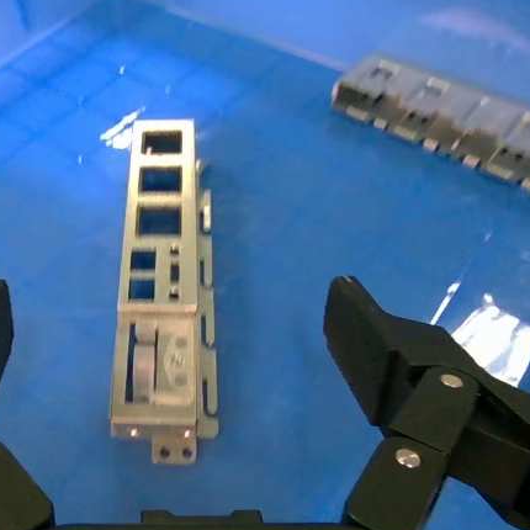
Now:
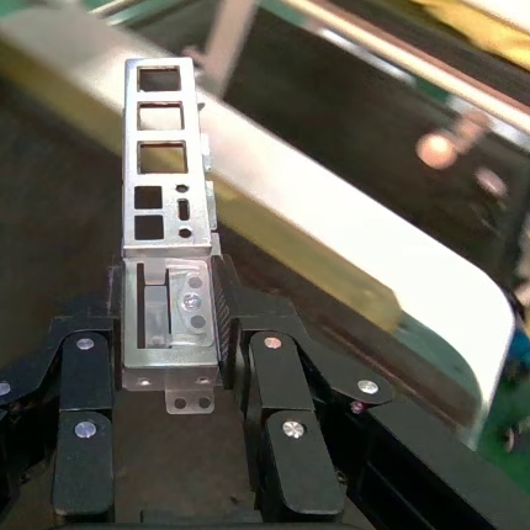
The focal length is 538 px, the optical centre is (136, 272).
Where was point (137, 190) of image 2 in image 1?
moved
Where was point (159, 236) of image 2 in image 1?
moved
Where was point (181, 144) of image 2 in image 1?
moved
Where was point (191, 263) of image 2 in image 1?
moved
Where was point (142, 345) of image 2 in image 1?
moved
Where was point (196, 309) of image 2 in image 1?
moved
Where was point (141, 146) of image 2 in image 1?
moved
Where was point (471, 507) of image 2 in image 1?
on the gripper
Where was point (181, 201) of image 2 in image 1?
moved
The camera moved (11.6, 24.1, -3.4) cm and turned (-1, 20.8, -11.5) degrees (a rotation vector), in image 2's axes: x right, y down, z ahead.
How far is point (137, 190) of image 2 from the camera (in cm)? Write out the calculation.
Same point in image 1: it moved, so can't triangulate
Estimated depth ≈ 17.8 cm
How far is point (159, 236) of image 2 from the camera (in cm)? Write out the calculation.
Same point in image 1: it moved, so can't triangulate
Estimated depth ≈ 17.0 cm
